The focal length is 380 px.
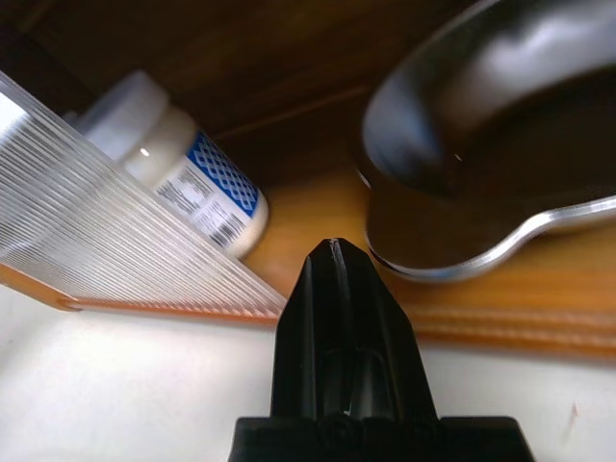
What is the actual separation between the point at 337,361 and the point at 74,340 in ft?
0.893

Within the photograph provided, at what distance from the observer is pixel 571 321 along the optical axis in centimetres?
11.0

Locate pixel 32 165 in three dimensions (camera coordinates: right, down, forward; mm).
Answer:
(-82, -20, 114)

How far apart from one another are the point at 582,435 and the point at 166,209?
5.41 inches

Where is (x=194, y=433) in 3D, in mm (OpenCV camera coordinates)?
(-49, 93, 171)

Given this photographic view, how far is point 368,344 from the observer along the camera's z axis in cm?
7.2

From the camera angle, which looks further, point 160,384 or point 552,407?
point 160,384

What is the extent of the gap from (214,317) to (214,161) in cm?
8.3

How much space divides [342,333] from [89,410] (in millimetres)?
220

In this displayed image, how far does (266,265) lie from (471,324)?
10.5 cm

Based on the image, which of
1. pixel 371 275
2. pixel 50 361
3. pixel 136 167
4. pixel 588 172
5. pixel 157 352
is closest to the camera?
pixel 371 275

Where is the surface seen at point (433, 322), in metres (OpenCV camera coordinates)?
(0.043, 0.031, 0.126)

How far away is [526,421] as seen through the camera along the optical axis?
0.106 metres

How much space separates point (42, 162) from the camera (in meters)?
0.112

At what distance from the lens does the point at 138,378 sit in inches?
8.40

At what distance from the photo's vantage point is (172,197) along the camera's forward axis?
0.177 meters

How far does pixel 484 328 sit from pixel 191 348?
0.482ft

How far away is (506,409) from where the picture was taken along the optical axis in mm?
110

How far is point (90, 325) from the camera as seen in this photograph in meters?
0.272

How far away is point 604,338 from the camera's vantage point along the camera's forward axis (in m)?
0.104

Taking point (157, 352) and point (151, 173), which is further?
point (157, 352)

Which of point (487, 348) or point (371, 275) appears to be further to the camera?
point (487, 348)

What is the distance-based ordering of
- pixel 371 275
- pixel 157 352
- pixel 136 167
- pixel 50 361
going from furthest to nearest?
pixel 50 361 > pixel 157 352 > pixel 136 167 > pixel 371 275
